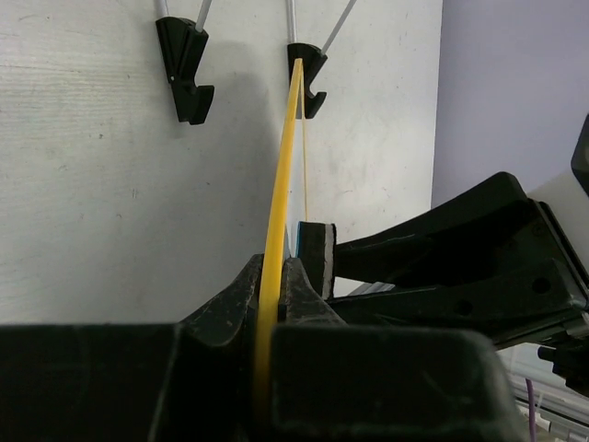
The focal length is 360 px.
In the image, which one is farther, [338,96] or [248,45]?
[338,96]

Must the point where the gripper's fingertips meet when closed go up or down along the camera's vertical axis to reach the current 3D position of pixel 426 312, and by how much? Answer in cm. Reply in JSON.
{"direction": "down", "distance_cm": 2.6}

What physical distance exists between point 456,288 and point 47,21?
26.8 centimetres

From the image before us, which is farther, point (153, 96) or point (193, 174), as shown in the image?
point (193, 174)

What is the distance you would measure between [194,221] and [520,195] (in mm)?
234

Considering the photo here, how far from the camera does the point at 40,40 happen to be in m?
0.20

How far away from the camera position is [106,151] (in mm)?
243

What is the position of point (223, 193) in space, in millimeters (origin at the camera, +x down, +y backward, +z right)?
(-28, -326, -58)

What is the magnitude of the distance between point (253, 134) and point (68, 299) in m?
0.21

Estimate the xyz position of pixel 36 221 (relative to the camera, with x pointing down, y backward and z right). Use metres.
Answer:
(-0.002, -0.217, -0.152)

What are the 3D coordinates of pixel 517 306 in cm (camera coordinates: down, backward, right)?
(3.6, -15.8, 10.1)

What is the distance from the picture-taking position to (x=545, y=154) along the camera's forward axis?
0.67 metres

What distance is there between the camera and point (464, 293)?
0.17m

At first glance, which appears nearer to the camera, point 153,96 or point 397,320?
point 397,320

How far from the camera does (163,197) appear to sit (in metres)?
0.28

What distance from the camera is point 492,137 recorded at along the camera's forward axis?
71.5 cm

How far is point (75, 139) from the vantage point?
22.7cm

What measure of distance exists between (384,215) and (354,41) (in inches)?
10.60

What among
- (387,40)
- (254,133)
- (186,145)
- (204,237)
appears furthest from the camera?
(387,40)

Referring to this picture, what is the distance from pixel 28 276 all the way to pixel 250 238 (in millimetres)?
190

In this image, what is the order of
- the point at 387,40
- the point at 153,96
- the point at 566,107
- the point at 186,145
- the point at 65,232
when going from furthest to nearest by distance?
the point at 566,107
the point at 387,40
the point at 186,145
the point at 153,96
the point at 65,232

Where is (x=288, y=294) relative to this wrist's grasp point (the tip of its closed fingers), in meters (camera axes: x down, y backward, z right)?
(0.003, 0.047, 0.006)

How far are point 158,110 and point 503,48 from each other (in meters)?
0.69

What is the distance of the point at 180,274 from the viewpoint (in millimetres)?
304

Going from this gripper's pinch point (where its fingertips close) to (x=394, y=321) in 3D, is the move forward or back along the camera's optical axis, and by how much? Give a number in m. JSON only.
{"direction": "forward", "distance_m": 0.034}

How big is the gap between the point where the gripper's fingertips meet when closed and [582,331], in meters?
0.14

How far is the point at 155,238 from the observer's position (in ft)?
0.92
